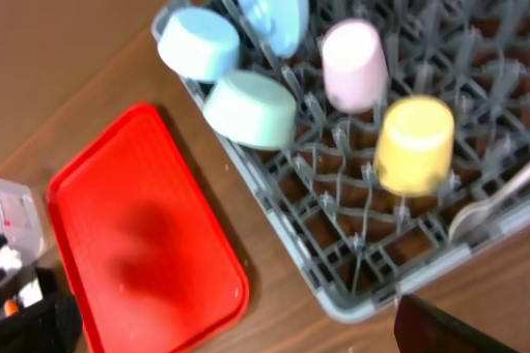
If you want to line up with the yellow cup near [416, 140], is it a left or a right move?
right
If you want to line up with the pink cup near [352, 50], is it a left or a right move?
right
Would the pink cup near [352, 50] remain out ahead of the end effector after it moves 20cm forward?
yes
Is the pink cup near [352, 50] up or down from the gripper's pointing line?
up
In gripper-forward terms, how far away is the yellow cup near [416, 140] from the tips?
23.1cm
